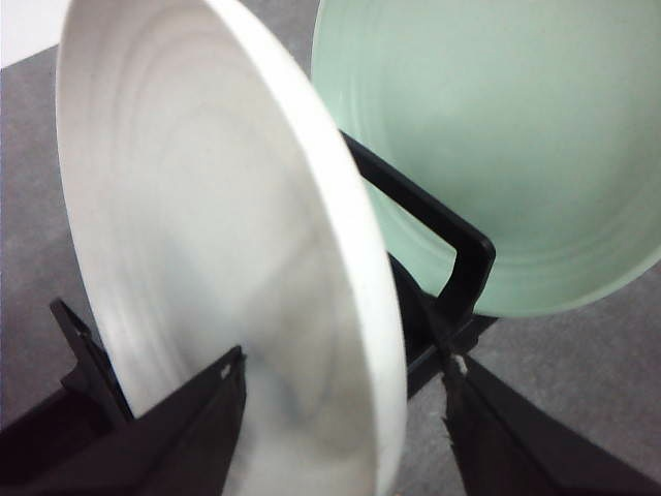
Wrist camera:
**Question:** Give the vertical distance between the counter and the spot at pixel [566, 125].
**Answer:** 9.9 cm

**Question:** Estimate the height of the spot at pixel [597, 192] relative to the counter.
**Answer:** 8.6 cm

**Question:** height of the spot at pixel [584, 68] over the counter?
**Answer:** 11.9 cm

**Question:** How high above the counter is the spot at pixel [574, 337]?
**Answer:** 0.0 cm

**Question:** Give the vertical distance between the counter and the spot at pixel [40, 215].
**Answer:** 0.0 cm

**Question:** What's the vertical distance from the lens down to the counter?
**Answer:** 24.2 cm

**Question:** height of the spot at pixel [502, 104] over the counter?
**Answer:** 9.2 cm

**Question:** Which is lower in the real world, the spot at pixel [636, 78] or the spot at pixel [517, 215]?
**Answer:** the spot at pixel [517, 215]

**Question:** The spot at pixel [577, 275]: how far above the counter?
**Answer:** 6.4 cm

